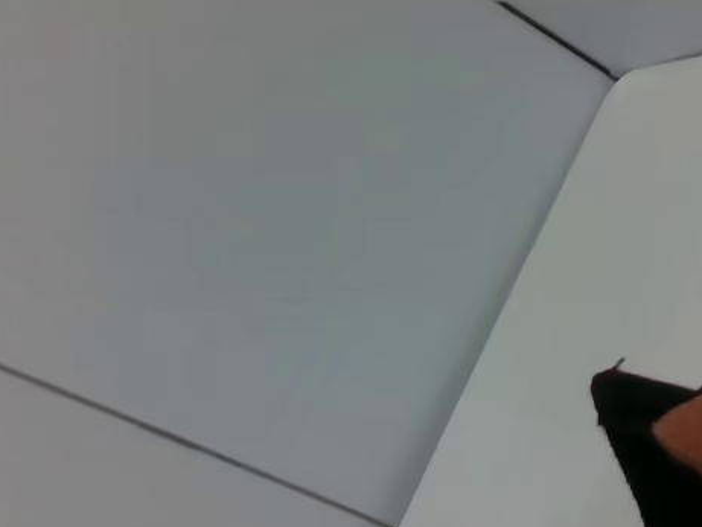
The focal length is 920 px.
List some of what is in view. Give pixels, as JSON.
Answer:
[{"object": "bag", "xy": [669, 475]}]

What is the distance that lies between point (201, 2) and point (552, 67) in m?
0.279

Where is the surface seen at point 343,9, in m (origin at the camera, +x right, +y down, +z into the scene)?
(-0.006, -0.188, 0.679)

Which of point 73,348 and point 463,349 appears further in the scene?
point 463,349

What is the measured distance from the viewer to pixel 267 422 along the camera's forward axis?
694 millimetres

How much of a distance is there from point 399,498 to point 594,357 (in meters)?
0.224

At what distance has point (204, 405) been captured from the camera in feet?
2.226

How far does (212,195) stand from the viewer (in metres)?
0.663

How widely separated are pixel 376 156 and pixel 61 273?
24.1 centimetres

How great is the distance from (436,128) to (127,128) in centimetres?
23.1

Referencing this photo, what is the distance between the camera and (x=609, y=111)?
715mm

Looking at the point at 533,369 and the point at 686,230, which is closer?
the point at 686,230

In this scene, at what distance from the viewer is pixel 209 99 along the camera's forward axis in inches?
25.80

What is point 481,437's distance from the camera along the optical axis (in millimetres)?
660

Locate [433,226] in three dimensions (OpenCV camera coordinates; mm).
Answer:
(64, -29, 715)

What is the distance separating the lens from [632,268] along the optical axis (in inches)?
23.20

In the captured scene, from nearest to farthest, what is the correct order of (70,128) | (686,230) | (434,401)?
(686,230) < (70,128) < (434,401)

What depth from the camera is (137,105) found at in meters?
0.641
